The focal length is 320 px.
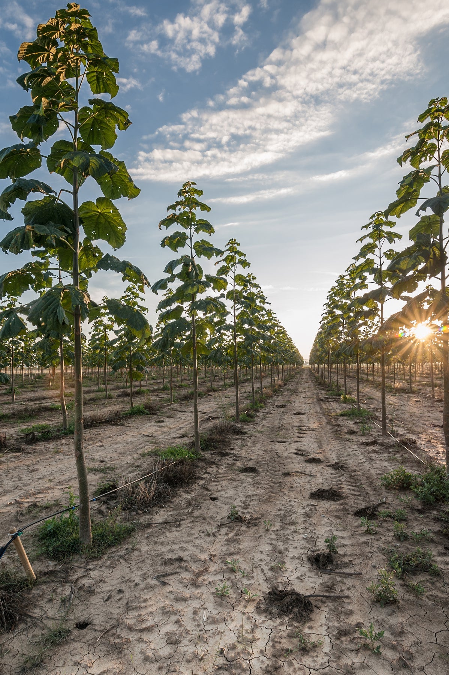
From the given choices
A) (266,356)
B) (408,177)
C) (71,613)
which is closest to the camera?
(71,613)

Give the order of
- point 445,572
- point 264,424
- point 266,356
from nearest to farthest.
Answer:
1. point 445,572
2. point 264,424
3. point 266,356

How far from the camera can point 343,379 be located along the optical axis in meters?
58.1

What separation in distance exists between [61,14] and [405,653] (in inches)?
399

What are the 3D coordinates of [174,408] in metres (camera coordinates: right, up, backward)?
(-3.91, -5.62, -24.31)

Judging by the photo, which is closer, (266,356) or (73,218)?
(73,218)

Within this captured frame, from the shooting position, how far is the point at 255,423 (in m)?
18.4

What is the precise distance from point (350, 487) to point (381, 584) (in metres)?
4.53

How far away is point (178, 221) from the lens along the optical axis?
10.8 metres

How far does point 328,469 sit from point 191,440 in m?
6.01

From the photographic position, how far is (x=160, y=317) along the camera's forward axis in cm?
1096

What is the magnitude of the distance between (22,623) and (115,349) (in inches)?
761

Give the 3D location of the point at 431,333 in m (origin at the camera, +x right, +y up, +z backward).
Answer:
(5.03, 0.03, -8.02)

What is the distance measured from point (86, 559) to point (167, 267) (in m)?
7.74

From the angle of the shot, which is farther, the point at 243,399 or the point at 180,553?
the point at 243,399

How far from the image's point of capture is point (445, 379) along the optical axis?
27.2 ft

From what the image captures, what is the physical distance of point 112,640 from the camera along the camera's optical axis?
376cm

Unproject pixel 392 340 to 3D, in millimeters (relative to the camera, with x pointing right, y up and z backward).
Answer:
(6862, -201, -13402)

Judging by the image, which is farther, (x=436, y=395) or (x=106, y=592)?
(x=436, y=395)

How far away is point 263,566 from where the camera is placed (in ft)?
17.3

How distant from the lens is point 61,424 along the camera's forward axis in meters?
17.1

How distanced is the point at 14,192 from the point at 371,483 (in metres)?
10.6

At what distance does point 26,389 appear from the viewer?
41.2 meters
